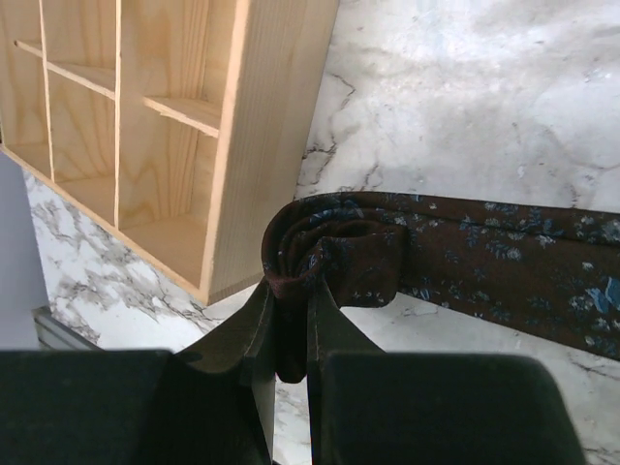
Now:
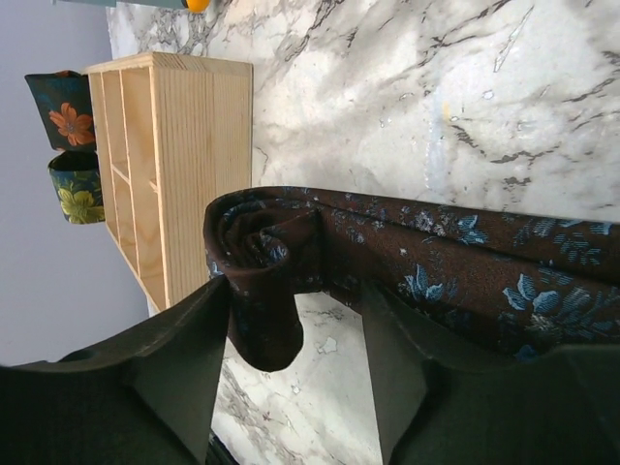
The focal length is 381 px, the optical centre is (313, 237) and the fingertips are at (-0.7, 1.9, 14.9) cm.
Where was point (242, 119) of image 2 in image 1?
[324, 35]
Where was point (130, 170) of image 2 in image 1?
[119, 79]
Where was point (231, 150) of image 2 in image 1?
[306, 74]
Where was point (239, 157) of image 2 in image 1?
[311, 84]
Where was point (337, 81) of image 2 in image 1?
[520, 14]
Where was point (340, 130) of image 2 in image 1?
[509, 75]
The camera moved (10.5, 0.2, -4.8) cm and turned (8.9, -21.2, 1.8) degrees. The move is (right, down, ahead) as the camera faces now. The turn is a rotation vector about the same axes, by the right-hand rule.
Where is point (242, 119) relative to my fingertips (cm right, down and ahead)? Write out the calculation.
Match in image 1: (324, 35)
Lens distortion: small
Without the rotation = (324, 35) rotated by (-8.9, 21.2, -1.8) degrees = (462, 91)
Parallax in x = 462 − 242 = 220 px
Pixels from centre = 462 − 313 = 149 px
Depth = (focal length × move right − pixels from centre × move ahead) / parallax = (381 × 10.5 − 149 × (-4.8)) / 220 = (4000.5 − (-715.2)) / 220 = 4715.7 / 220 = 21.4 cm
Right of the camera = (x − centre x) × depth / focal length = (242 − 313) × 21.4 / 381 = -4.0 cm
Down from the camera = (y − centre y) × depth / focal length = (119 − 237) × 21.4 / 381 = -6.6 cm
From the fingertips = (right, down, depth) − fingertips = (-4.0, -6.6, 21.4) − (-0.7, 1.9, 14.9) = (-3.3, -8.5, 6.5) cm
Between the fingers? no
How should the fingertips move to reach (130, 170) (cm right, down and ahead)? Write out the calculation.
Match in image 1: (119, 79)
Lens distortion: small
Without the rotation = (119, 79) rotated by (-8.9, 21.2, -1.8) degrees = (276, 161)
Parallax in x = 276 − 130 = 146 px
Pixels from centre = 276 − 313 = -37 px
Depth = (focal length × move right − pixels from centre × move ahead) / parallax = (381 × 10.5 − (-37) × (-4.8)) / 146 = (4000.5 − 177.6) / 146 = 3822.9 / 146 = 26.2 cm
Right of the camera = (x − centre x) × depth / focal length = (130 − 313) × 26.2 / 381 = -12.6 cm
Down from the camera = (y − centre y) × depth / focal length = (170 − 237) × 26.2 / 381 = -4.6 cm
From the fingertips = (right, down, depth) − fingertips = (-12.6, -4.6, 26.2) − (-0.7, 1.9, 14.9) = (-11.9, -6.5, 11.3) cm
Between the fingers? no
